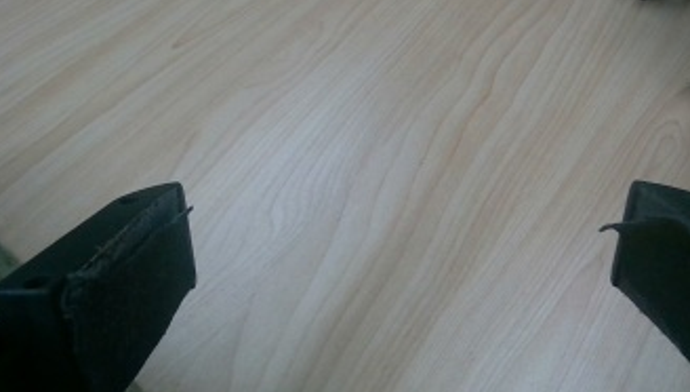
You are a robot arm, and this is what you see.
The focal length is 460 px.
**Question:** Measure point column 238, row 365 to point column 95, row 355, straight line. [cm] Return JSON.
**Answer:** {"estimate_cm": 16.8}

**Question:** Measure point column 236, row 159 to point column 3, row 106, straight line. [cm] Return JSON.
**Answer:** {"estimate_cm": 15.2}

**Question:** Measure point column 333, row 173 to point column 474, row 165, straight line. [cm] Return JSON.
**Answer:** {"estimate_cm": 8.5}

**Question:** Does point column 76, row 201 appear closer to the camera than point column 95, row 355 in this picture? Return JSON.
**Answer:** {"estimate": false}

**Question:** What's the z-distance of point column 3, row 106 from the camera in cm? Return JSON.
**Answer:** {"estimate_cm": 29.3}

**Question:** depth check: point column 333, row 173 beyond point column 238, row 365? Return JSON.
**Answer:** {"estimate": true}

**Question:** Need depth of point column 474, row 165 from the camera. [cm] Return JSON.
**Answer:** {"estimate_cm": 27.2}

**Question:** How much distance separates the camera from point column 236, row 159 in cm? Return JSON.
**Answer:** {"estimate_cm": 27.5}

